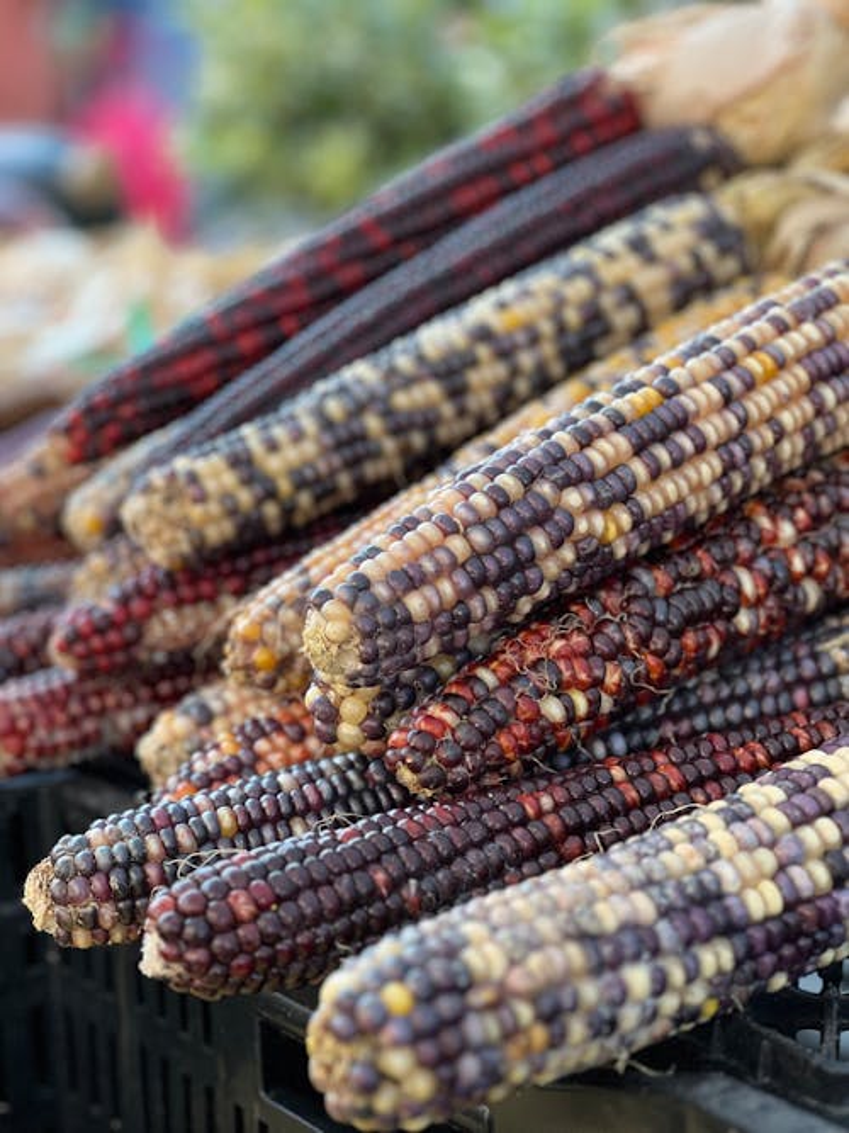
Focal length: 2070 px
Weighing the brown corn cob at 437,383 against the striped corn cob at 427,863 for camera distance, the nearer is the striped corn cob.
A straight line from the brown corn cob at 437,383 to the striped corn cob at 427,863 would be 7 in long.
